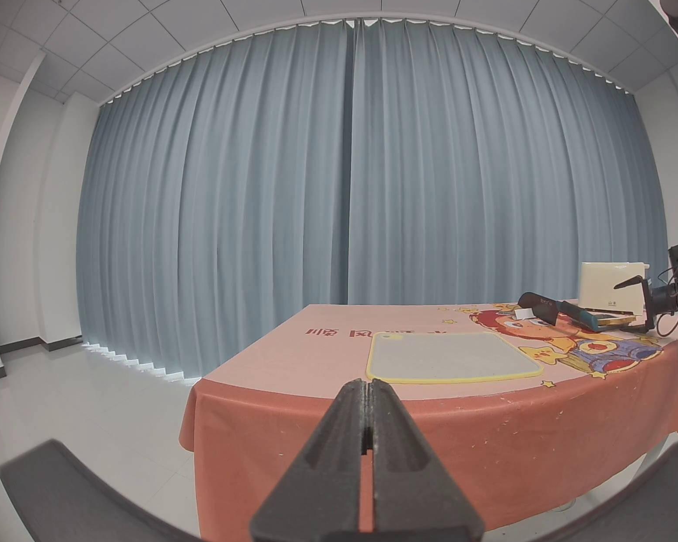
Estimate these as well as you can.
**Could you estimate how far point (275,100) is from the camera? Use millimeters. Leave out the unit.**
1318

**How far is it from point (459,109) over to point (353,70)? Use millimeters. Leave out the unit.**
746

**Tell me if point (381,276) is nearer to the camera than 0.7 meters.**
no

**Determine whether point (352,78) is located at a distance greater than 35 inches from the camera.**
yes

